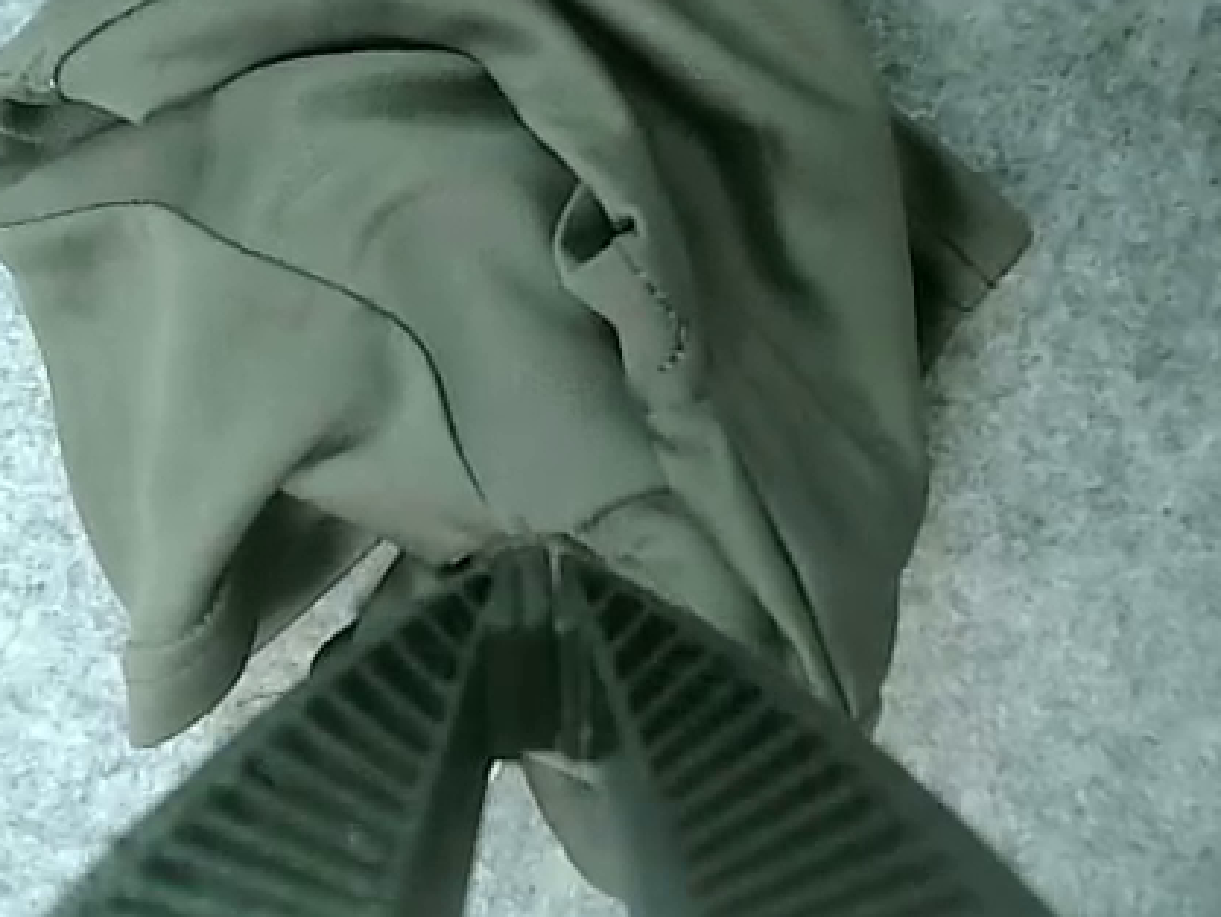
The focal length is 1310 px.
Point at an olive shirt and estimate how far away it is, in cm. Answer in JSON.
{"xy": [454, 185], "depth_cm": 19.9}
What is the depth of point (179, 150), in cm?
21.6
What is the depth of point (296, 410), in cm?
20.5
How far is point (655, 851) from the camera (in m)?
0.091
